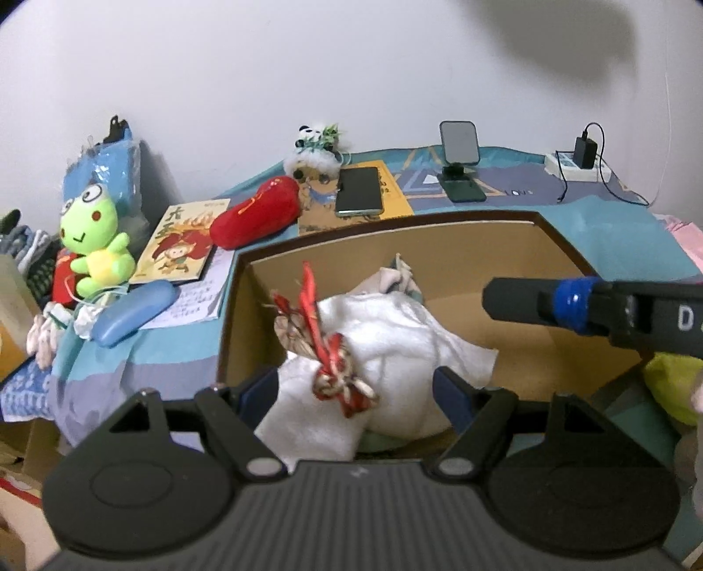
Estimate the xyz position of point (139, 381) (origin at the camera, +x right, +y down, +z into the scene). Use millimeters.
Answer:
(-276, 112, 325)

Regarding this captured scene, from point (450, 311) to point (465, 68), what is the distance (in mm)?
486

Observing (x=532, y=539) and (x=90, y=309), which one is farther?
(x=90, y=309)

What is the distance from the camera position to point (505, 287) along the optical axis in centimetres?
12.8

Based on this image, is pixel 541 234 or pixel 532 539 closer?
pixel 532 539

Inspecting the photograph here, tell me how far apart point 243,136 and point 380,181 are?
291 millimetres

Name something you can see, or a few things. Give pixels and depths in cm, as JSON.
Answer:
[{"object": "open cardboard box", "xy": [396, 228], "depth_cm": 31.6}, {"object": "phone stand", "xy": [459, 162], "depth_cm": 52.7}, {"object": "red patterned scarf", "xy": [330, 352], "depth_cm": 20.9}, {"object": "white towel", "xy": [396, 334], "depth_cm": 23.7}, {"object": "small crumpled cloth", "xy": [396, 276], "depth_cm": 30.5}, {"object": "green frog plush", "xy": [95, 236], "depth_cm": 38.9}]

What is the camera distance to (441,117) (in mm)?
578

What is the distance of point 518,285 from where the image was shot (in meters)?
0.123

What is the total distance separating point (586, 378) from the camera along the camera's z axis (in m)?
0.258

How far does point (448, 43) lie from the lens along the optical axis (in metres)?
0.465

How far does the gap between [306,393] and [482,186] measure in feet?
1.710

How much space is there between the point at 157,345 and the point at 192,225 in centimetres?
23.9

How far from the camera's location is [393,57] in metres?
0.487

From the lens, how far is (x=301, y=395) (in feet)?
0.683

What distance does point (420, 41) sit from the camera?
0.463m

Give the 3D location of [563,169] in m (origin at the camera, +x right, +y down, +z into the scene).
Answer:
(0.430, -0.260, 0.569)

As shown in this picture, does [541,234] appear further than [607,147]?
No
